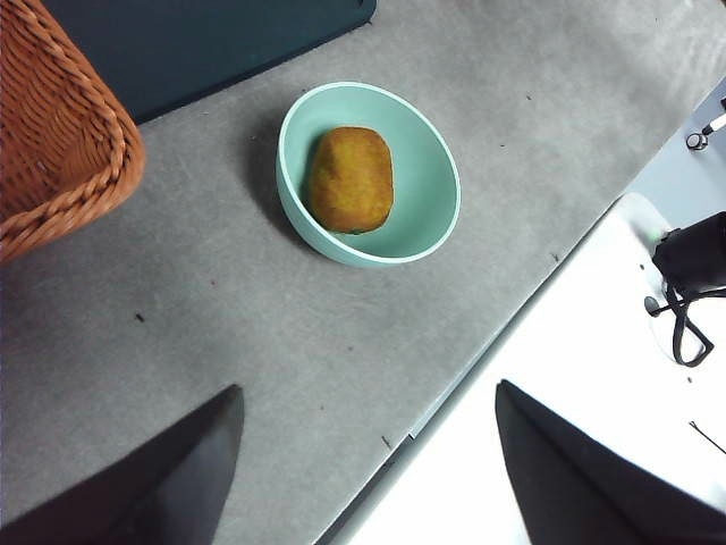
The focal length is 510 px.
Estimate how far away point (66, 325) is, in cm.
26.1
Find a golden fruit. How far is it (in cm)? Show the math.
Location: (352, 179)
Opposite edges: (351, 126), (351, 233)
Span in the image = 233 − 126 = 107 px
True span ≈ 6.8 cm
Distance = focal length × true span ÷ span in the image = 510 × 6.8 ÷ 107 = 32.4 cm
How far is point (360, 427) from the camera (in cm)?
31.1
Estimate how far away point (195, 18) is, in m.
0.349
